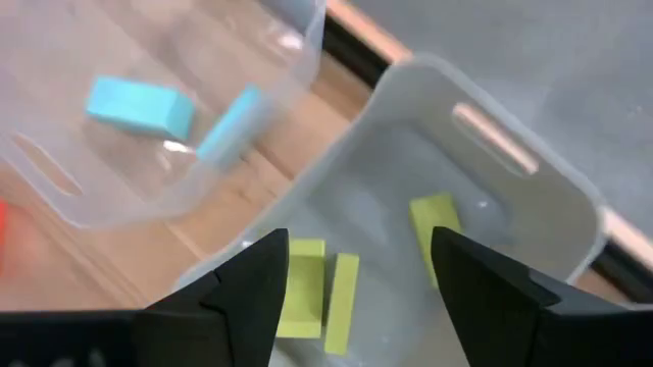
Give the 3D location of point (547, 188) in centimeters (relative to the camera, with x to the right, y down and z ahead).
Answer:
(12.4, 0.2, 18.9)

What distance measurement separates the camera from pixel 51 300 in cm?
24.4

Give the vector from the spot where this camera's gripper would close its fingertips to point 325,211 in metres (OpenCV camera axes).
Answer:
(-0.015, 0.002, 0.140)

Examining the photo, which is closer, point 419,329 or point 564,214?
point 564,214

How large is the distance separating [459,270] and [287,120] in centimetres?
20.3

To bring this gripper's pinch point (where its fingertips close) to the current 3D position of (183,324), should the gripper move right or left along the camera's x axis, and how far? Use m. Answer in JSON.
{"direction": "left", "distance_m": 0.031}

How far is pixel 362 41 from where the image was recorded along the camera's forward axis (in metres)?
0.256

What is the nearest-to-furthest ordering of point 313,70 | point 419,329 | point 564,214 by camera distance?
point 564,214 → point 419,329 → point 313,70

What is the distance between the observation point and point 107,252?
0.250 m

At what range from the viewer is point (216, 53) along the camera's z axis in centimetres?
27.4

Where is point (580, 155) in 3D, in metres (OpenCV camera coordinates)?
(0.196, -0.023, 0.259)

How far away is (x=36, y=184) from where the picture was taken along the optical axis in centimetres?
26.0

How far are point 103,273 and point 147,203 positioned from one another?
0.061 meters

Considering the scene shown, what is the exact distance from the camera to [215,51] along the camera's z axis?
0.902 ft

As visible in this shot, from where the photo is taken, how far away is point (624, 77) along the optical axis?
0.890ft

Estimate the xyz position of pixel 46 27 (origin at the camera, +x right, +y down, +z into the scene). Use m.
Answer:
(-0.248, -0.137, 0.283)

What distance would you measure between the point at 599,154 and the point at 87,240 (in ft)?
1.329

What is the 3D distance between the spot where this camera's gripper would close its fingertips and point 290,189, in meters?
0.098

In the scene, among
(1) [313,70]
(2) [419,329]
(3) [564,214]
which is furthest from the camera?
(1) [313,70]

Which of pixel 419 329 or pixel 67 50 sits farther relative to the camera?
pixel 67 50

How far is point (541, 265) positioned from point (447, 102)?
4.27 inches

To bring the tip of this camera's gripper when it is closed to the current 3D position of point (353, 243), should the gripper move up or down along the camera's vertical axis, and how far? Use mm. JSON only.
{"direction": "down", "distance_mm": 25}

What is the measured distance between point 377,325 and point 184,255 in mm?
152

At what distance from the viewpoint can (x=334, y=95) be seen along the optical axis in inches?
10.43

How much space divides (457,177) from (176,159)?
0.722 feet

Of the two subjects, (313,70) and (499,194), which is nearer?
(499,194)

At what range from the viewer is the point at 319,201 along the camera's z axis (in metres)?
0.250
